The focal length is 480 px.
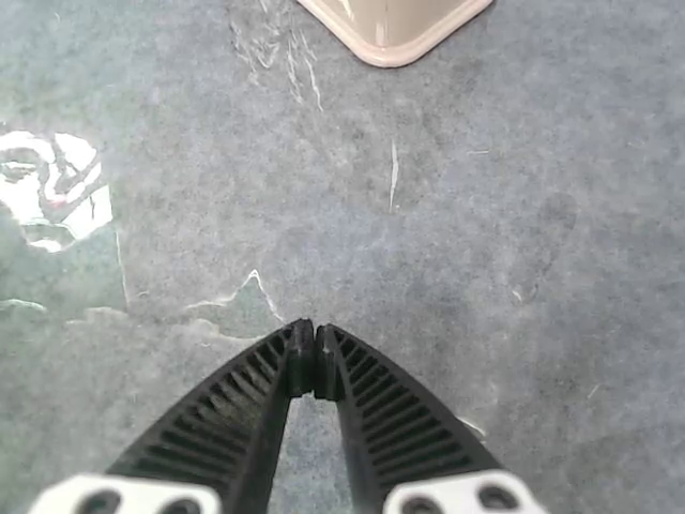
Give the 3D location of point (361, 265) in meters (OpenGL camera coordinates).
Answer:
(0.009, -0.005, -0.169)

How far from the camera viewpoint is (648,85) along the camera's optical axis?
0.588ft

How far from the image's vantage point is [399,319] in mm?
161

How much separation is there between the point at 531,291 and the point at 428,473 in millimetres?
94

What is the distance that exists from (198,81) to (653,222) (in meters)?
0.180

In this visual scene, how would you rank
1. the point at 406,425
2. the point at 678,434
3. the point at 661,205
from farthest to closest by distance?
the point at 661,205 → the point at 678,434 → the point at 406,425

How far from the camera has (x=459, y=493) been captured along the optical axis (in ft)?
0.239

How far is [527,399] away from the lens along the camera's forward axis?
0.148 m

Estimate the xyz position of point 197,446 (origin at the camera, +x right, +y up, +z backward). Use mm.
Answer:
(-25, -35, -88)

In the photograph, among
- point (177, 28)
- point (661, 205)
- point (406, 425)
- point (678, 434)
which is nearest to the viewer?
point (406, 425)

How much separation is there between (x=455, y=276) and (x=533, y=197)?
1.57 inches

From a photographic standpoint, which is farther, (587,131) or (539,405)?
(587,131)

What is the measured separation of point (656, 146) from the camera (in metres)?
0.171

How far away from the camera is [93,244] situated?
0.609 ft

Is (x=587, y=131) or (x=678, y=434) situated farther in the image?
(x=587, y=131)

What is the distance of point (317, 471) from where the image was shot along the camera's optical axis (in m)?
0.148

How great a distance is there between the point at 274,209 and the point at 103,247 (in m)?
0.067

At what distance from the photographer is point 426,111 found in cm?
18.7

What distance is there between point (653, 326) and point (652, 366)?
1.3 centimetres

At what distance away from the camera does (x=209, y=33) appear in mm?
214

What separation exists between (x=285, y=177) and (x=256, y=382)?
0.314 ft

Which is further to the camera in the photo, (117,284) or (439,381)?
(117,284)

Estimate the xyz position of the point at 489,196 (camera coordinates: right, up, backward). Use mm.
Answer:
(54, 19, -172)
